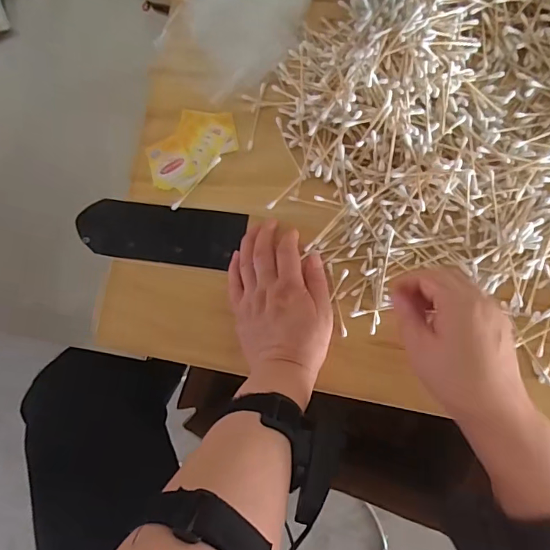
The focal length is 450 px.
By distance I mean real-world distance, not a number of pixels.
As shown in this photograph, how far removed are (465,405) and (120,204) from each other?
14.91 inches

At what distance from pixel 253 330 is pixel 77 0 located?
547mm

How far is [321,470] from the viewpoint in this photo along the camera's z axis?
0.340m

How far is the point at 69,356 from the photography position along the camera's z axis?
20.03 inches

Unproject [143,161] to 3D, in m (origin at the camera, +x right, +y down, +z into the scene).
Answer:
(-0.141, -0.121, 0.483)

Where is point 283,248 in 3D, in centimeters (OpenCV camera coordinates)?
(0.8, -2.4, 42.4)

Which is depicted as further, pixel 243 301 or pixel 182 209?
pixel 182 209

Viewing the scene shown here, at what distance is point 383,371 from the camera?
1.369 ft

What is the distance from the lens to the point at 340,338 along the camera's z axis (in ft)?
1.427

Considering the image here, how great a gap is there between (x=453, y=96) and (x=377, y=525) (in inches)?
31.55

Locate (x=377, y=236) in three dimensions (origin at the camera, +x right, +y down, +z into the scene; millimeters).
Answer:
(100, -38, 442)

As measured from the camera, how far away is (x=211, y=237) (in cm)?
47.1

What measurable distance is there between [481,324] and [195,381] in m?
0.379

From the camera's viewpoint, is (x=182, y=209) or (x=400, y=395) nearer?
(x=400, y=395)

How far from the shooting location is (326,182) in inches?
17.97

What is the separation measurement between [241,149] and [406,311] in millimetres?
240

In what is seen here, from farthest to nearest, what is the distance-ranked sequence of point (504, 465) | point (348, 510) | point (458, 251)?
1. point (348, 510)
2. point (458, 251)
3. point (504, 465)

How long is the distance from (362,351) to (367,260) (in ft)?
0.289

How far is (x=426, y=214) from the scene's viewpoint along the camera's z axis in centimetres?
44.2

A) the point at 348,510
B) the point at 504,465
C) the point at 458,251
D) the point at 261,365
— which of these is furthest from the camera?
the point at 348,510

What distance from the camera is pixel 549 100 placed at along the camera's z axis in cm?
43.7

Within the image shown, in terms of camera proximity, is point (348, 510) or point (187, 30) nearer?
point (187, 30)

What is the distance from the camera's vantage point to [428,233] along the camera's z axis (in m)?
0.435
